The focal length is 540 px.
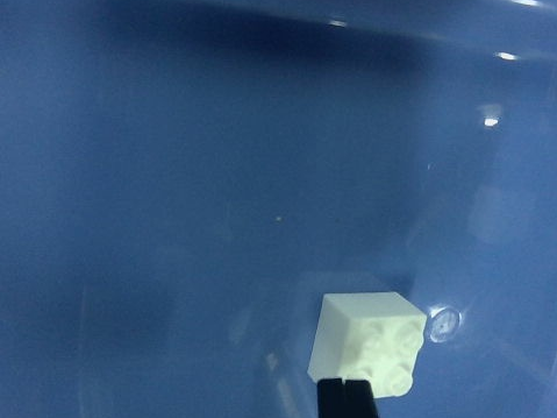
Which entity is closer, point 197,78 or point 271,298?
point 197,78

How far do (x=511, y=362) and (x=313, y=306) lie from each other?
0.379 ft

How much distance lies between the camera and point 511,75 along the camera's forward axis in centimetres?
19.0

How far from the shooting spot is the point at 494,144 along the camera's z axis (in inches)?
7.78

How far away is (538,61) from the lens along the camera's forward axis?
0.632 feet

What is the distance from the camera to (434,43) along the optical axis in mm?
173

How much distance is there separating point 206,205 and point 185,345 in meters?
0.046

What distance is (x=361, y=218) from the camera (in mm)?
183

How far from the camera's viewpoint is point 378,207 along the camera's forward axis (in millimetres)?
184

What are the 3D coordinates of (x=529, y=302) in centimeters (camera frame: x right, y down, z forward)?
(11.1, 4.1, 23.4)

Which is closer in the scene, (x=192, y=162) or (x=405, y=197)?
(x=192, y=162)

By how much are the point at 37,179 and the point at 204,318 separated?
64 millimetres

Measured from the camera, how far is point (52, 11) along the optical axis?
12.8cm

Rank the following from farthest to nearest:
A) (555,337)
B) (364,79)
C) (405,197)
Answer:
(555,337) → (405,197) → (364,79)

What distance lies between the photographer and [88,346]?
0.514 feet

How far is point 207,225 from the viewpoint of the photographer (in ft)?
0.527

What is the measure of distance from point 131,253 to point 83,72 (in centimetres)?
5.0

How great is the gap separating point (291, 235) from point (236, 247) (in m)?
0.019

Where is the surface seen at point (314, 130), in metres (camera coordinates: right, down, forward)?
(0.011, -0.024, 0.166)

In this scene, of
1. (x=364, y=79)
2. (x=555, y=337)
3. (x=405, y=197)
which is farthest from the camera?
(x=555, y=337)

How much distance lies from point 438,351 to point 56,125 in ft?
0.546

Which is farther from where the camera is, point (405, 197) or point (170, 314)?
point (405, 197)

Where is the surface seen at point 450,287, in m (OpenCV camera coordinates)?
(0.068, 0.031, 0.210)
